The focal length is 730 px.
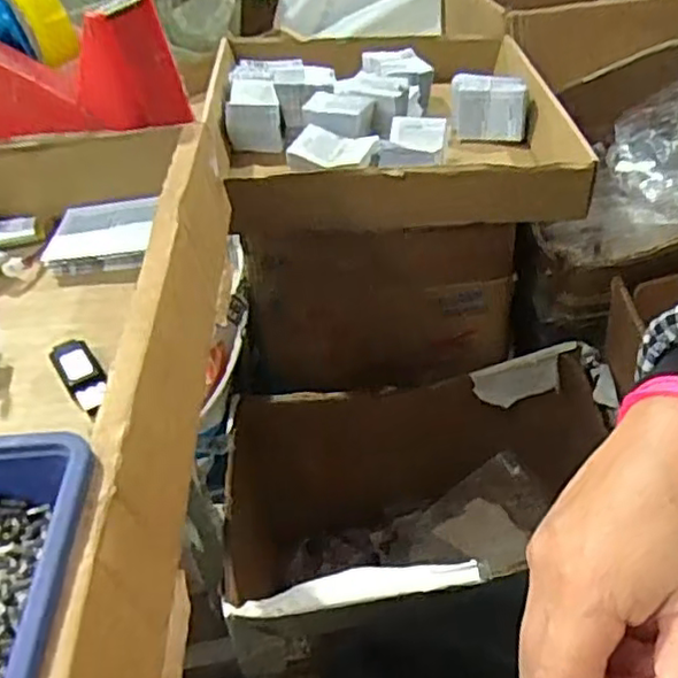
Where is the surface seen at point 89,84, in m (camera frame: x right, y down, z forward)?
(-0.127, -0.131, 0.404)

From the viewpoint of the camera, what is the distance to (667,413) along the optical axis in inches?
10.09

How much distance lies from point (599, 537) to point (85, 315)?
10.38 inches

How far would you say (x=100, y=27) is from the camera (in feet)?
1.277

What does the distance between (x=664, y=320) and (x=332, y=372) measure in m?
0.668

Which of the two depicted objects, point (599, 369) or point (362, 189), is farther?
point (599, 369)

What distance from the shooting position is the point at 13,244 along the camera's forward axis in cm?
42.5

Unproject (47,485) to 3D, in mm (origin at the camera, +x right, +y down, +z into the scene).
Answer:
(-90, 46, 239)

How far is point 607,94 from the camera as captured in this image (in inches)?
34.60

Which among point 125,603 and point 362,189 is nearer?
point 125,603

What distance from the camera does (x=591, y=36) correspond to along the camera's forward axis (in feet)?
3.182

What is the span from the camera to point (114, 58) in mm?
401

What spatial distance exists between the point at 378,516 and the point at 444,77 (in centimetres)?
58.4

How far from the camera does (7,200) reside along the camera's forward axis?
436 millimetres

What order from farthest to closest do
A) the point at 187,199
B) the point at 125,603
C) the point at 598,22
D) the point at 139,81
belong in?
the point at 598,22, the point at 139,81, the point at 187,199, the point at 125,603

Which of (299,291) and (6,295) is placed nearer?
(6,295)

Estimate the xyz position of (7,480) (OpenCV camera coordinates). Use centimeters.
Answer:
(-10.1, 4.4, 23.9)

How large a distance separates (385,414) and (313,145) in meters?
0.323

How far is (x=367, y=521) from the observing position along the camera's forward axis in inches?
39.13

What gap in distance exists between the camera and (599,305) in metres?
0.852

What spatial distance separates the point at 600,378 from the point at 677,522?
62.5 cm

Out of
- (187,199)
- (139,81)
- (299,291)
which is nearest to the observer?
(187,199)

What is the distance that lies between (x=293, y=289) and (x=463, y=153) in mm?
242
